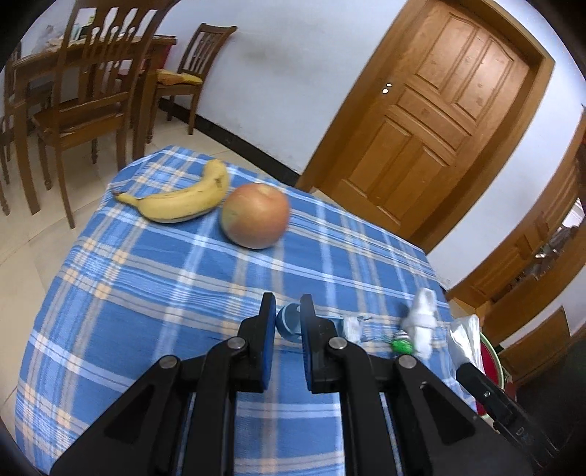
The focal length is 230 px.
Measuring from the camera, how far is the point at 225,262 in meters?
0.21

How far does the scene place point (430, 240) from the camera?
123.1cm

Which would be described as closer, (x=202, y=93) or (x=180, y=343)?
(x=180, y=343)

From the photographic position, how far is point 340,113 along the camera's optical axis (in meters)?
1.13

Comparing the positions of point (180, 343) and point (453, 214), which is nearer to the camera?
point (180, 343)

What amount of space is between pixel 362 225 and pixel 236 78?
149.8cm

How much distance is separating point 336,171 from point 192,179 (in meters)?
1.43

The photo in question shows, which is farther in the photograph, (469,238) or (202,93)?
(202,93)

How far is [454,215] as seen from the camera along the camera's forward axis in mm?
1085

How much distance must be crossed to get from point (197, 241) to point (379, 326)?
0.747 feet

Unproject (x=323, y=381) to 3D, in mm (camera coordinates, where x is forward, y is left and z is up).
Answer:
(63, -11, -46)

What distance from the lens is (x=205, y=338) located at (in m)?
0.15

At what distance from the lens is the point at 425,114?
108.1 centimetres

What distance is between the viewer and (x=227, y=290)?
193 mm

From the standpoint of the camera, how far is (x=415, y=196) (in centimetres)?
135.9

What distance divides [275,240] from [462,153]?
4.966 ft

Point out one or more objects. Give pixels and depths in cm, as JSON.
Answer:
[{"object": "checked tablecloth", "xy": [147, 293], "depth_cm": 15.4}, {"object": "blue wrapper", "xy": [288, 322], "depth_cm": 12.1}, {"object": "apple", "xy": [255, 216], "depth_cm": 20.2}, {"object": "wooden door", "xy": [440, 110], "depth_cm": 101.2}]

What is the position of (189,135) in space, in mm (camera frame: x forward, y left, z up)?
(1498, 790, 837)
